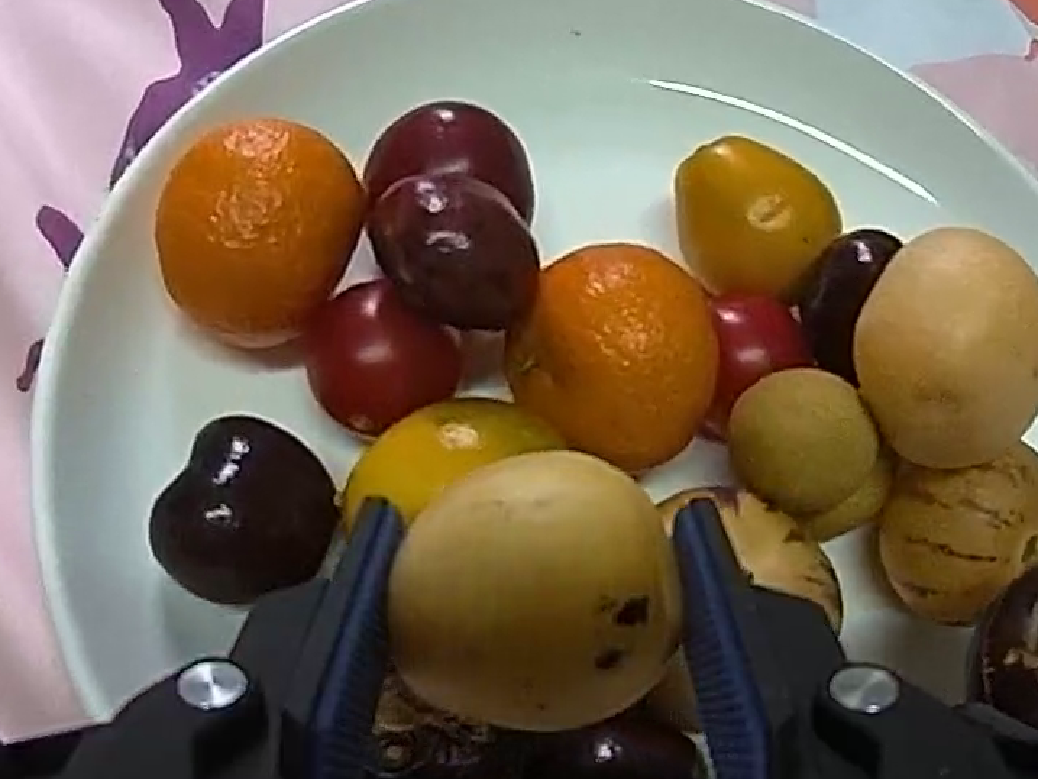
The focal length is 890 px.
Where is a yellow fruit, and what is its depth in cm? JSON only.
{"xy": [442, 442], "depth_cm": 14.7}
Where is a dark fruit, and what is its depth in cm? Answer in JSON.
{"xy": [248, 513], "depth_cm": 14.5}
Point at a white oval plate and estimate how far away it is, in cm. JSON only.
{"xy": [610, 68], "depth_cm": 24.3}
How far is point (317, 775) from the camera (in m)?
0.072
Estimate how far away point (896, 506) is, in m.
0.168
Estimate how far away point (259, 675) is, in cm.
8.4
